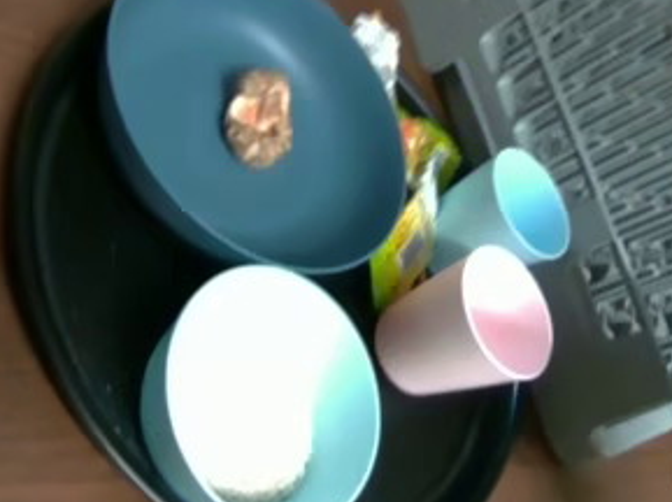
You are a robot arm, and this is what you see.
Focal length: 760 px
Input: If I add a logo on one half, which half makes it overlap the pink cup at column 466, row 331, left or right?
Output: right
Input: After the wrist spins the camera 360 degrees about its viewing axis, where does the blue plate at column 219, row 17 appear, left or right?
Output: left
